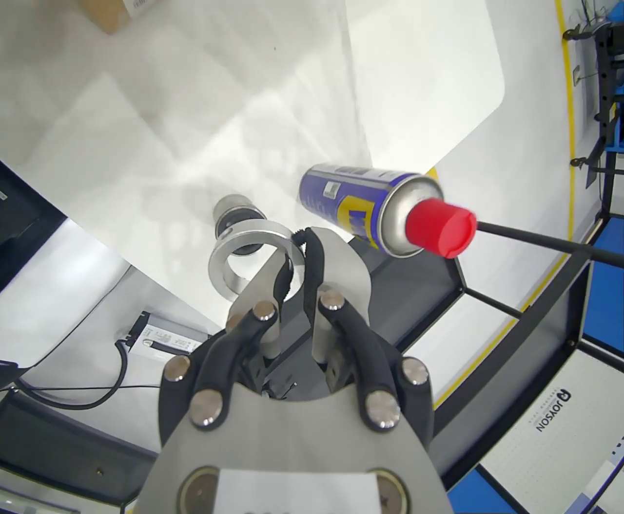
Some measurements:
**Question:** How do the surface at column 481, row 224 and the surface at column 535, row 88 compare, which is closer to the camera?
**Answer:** The surface at column 481, row 224, it seems.

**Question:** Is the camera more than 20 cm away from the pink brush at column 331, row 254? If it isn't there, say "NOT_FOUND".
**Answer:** NOT_FOUND

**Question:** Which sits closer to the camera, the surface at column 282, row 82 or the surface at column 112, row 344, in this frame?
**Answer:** The surface at column 282, row 82.

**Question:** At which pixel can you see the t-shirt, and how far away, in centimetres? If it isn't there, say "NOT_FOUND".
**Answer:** NOT_FOUND

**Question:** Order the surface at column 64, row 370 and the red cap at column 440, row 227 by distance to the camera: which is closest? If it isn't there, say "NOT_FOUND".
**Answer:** The nearer one is the red cap at column 440, row 227.

